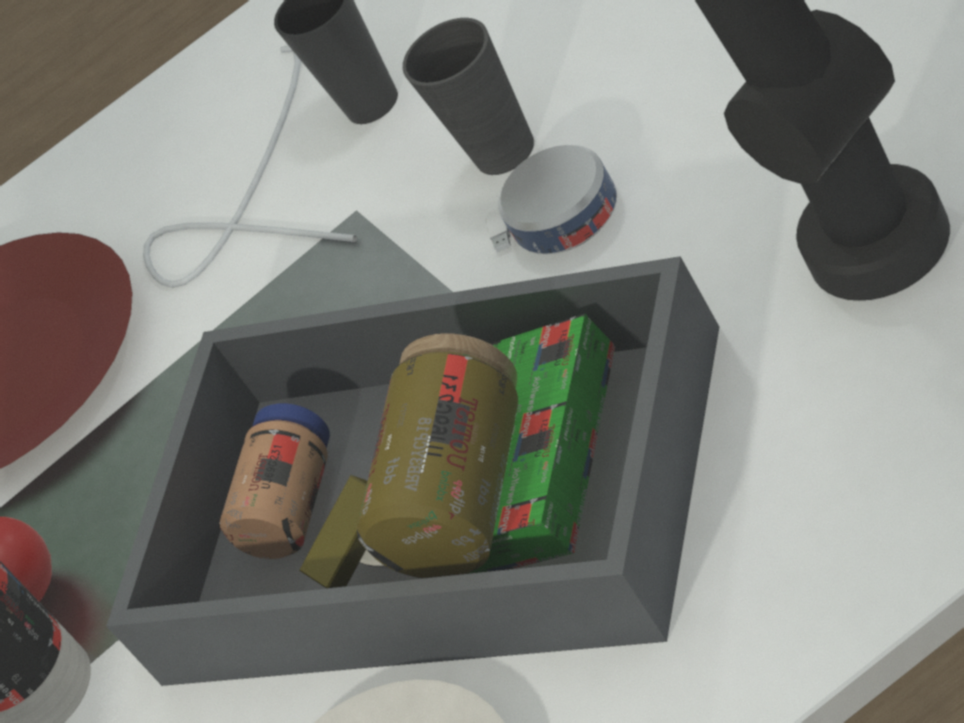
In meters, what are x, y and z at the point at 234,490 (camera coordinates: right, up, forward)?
(-0.172, -0.089, 1.761)

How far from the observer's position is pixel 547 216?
72.68 inches

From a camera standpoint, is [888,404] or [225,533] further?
[225,533]

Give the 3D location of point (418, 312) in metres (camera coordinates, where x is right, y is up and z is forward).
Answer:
(-0.045, 0.035, 1.779)

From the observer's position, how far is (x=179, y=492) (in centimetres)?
178.5

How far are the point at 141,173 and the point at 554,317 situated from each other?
54.5 centimetres

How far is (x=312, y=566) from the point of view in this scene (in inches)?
66.98

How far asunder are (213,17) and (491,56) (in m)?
1.971

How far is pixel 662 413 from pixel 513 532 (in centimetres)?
12.3

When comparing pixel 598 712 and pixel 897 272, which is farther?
pixel 897 272

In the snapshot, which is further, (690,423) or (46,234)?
(46,234)

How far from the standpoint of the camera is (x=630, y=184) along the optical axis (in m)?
1.884

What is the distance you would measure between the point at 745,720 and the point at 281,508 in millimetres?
385

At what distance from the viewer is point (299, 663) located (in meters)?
1.696

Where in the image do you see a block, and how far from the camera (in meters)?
(338, 539), 1.696 meters

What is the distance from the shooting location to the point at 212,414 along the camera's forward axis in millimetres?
1837

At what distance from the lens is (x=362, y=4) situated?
7.161 ft

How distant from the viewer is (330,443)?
183.7 centimetres
